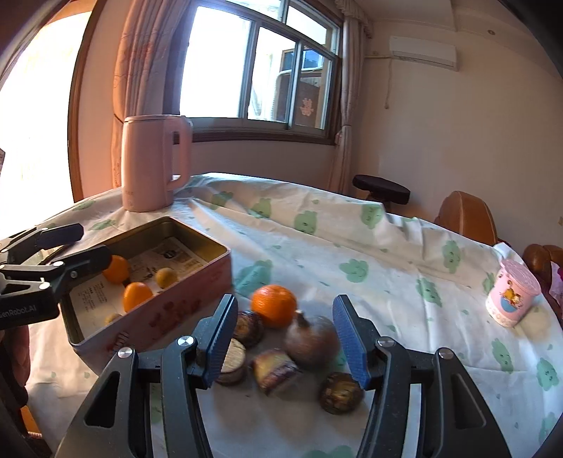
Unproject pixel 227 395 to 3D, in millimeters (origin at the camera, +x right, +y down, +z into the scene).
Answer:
(-44, 120, 135)

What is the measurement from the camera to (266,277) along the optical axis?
0.889ft

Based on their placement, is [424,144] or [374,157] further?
[374,157]

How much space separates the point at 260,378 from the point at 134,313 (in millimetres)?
113

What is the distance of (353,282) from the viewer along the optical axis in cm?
27.9

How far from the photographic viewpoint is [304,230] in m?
0.394

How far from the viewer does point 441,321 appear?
0.213 metres

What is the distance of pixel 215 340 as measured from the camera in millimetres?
77

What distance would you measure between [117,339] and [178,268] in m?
0.144

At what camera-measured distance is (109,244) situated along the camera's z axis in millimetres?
220

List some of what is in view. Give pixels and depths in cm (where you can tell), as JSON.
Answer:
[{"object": "pink cartoon cup", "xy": [512, 298]}, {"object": "large brown round fruit", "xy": [311, 341], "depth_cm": 15.1}, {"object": "white cloth", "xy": [352, 247], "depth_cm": 35.8}]

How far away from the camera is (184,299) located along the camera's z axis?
18.7cm

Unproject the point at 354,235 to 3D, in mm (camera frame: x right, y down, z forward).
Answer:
(123, -13, 363)

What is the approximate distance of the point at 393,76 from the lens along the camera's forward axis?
166.5cm

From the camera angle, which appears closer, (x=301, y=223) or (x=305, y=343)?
(x=305, y=343)

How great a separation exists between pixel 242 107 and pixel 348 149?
1302 millimetres

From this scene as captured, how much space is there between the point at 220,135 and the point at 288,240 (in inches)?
45.88

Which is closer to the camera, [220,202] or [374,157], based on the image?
[220,202]
